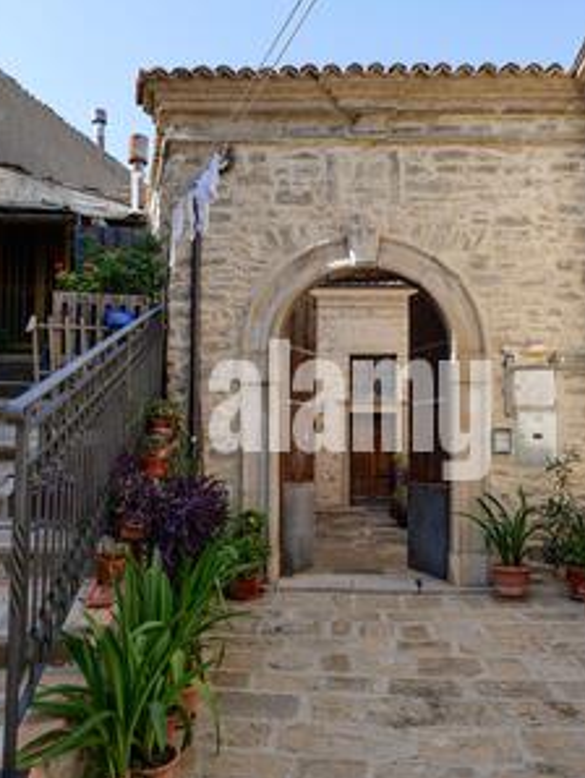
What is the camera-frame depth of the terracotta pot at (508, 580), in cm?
522.3
